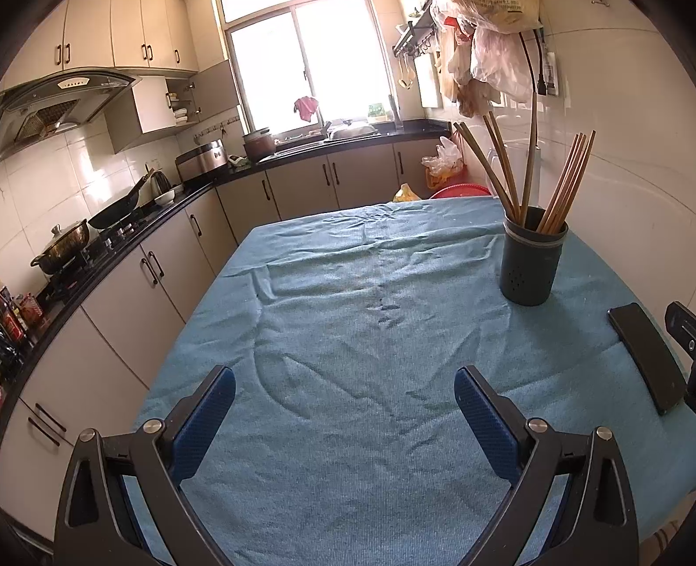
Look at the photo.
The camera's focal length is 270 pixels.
the point at 295,94 distance to camera: 1.678 meters
more remote of the point at 500,233 and the point at 334,78: the point at 334,78
camera-to-point at 366,163 distance: 1.407 meters
the point at 515,223 or the point at 240,249 in front: the point at 515,223
the point at 389,251 depth value: 0.438 meters
